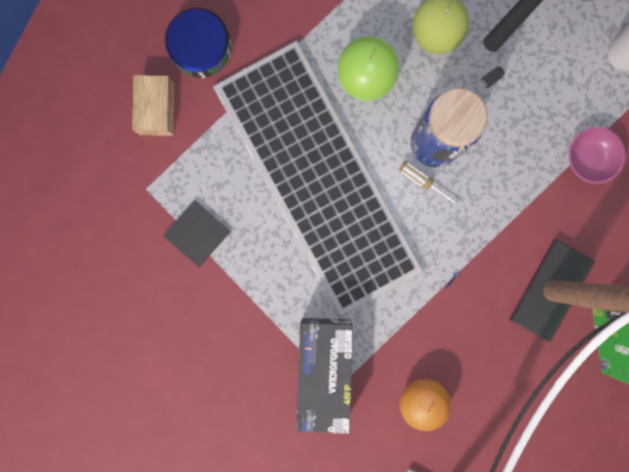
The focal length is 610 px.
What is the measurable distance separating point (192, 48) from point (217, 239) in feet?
0.83

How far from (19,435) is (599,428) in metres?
0.80

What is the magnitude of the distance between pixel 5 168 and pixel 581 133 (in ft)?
2.57

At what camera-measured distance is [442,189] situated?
0.83 metres

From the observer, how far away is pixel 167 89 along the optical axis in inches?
32.13

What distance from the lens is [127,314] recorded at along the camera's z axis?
32.94 inches

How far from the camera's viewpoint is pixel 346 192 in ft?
2.69

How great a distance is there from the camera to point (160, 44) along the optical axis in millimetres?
852

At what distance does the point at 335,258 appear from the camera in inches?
32.15

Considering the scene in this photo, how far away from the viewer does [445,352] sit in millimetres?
825

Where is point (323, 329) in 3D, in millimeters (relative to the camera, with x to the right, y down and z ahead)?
(11, 117, 755)

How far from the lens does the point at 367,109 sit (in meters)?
0.84

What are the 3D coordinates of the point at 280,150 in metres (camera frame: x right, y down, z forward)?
(-0.046, -0.115, 0.828)

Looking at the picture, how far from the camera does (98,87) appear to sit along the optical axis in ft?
2.79

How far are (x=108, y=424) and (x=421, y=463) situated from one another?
0.43 m

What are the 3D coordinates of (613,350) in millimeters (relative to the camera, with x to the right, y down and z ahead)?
(389, 149, 774)

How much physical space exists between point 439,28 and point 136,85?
40.1cm

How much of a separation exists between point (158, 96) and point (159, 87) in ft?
0.04
